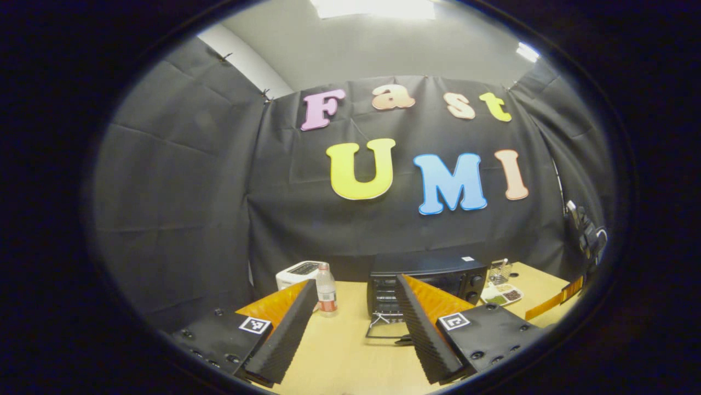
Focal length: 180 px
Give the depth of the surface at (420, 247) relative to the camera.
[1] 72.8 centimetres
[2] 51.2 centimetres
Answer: 1
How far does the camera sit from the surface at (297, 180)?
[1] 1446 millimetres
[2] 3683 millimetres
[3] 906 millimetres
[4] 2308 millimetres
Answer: 3
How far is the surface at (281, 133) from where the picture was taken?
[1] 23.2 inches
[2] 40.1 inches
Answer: 2
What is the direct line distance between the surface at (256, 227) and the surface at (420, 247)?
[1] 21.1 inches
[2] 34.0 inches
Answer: 2
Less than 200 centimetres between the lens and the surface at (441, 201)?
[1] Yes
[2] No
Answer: 1
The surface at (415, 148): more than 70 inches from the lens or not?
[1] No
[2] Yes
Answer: 1
